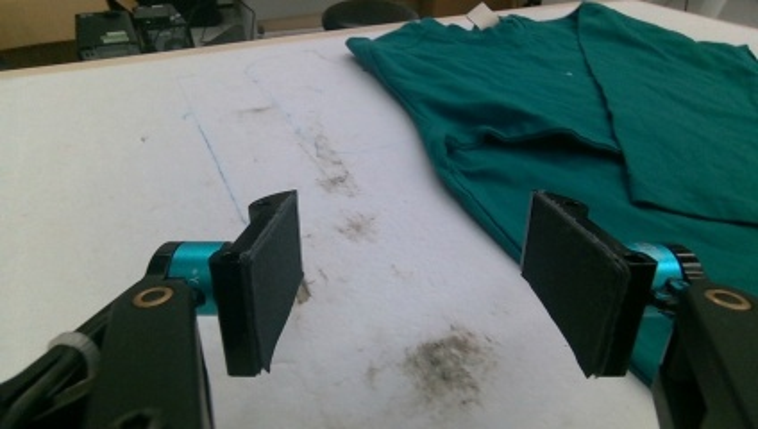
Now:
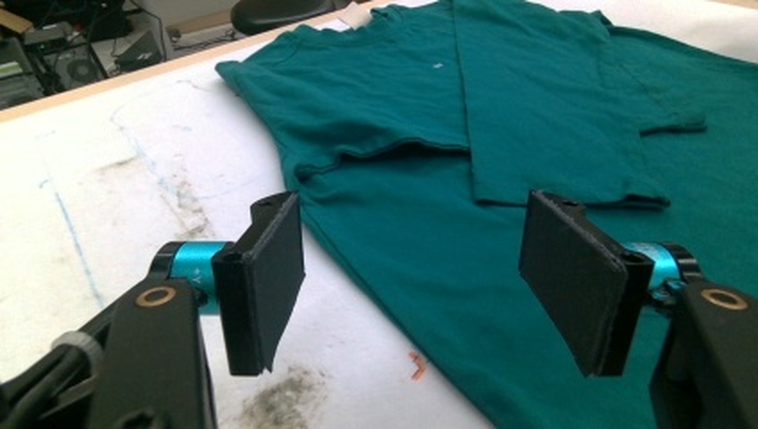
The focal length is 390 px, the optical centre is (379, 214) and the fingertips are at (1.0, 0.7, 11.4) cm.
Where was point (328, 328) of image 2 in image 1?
[488, 295]
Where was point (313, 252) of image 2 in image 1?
[462, 221]
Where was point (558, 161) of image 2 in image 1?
[724, 179]
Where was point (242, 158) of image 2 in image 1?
[376, 124]
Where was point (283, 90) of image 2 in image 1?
[420, 68]
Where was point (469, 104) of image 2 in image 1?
[613, 112]
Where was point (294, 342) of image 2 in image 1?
[453, 302]
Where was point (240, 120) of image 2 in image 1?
[370, 91]
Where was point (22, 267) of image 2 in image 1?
[172, 183]
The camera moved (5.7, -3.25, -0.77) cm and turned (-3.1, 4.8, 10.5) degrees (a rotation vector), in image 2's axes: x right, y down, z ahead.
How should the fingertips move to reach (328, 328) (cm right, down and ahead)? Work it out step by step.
Same point in image 1: (488, 295)
Lens distortion: small
With the camera's turn undone = (488, 295) rotated by (3.1, -4.8, -10.5) degrees = (463, 254)
Disparity in x = 463 - 328 = 135 px
Pixels from centre = 463 - 379 = 84 px
Depth = (focal length * move right - pixels from centre * move ahead) / disparity = (390 * 5.7 - 84 * (-0.77)) / 135 = (2223 - (-64.68)) / 135 = 2287.68 / 135 = 16.9 cm
Right of the camera = (x - centre x) * depth / focal length = (328 - 379) * 16.9 / 390 = -2.2 cm
Down from the camera = (y - centre y) * depth / focal length = (328 - 214) * 16.9 / 390 = 4.9 cm
Offset = (right, down, depth) - fingertips = (-2.2, 4.9, 16.9) - (1.0, 0.7, 11.4) = (-3.2, 4.2, 5.5) cm
Between the fingers? no
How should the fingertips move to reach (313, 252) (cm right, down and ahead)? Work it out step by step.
Same point in image 1: (462, 221)
Lens distortion: small
With the camera's turn undone = (462, 221) rotated by (3.1, -4.8, -10.5) degrees = (427, 188)
Disparity in x = 427 - 313 = 114 px
Pixels from centre = 427 - 379 = 48 px
Depth = (focal length * move right - pixels from centre * move ahead) / disparity = (390 * 5.7 - 48 * (-0.77)) / 114 = (2223 - (-36.96)) / 114 = 2259.96 / 114 = 19.8 cm
Right of the camera = (x - centre x) * depth / focal length = (313 - 379) * 19.8 / 390 = -3.4 cm
Down from the camera = (y - centre y) * depth / focal length = (252 - 214) * 19.8 / 390 = 1.9 cm
Offset = (right, down, depth) - fingertips = (-3.4, 1.9, 19.8) - (1.0, 0.7, 11.4) = (-4.4, 1.2, 8.4) cm
Between the fingers? no
